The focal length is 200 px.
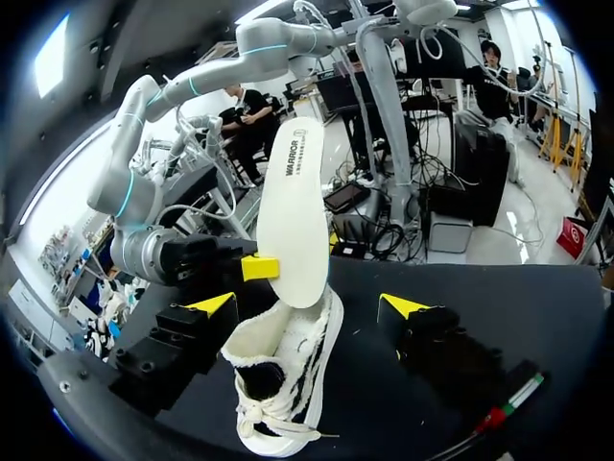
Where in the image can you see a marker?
[508,408]

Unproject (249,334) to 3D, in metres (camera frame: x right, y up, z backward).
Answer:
(-0.065, -0.120, -0.195)

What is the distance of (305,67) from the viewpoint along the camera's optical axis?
16.734 ft

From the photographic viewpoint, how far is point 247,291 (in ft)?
1.156

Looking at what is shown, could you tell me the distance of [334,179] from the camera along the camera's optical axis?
2023 millimetres

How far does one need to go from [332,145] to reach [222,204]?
2017mm

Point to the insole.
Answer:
(293, 211)

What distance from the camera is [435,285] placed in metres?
0.239

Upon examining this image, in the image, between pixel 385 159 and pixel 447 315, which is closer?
pixel 447 315

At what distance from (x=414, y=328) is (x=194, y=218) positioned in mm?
2356

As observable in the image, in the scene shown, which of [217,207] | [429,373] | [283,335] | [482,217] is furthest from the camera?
[217,207]

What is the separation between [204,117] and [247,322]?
165.1cm

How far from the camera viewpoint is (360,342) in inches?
8.86

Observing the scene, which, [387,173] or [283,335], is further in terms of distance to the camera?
[387,173]

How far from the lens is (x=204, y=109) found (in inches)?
144.76

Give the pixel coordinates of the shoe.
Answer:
(282,364)

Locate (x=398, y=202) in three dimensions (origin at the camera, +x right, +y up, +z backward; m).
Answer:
(0.508, 0.133, -1.068)

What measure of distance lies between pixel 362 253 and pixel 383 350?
0.937 metres

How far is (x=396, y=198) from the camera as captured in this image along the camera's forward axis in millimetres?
1067

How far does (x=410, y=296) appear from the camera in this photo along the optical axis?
245 millimetres
